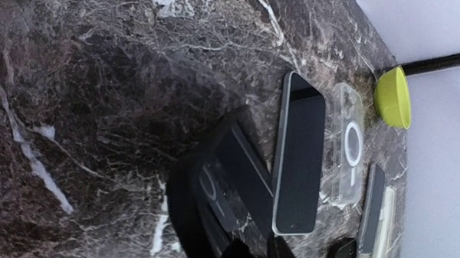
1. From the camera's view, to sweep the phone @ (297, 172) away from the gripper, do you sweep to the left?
No.
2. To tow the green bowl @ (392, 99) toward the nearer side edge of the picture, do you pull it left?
No.
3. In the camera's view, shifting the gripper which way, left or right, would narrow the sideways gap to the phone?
Right.
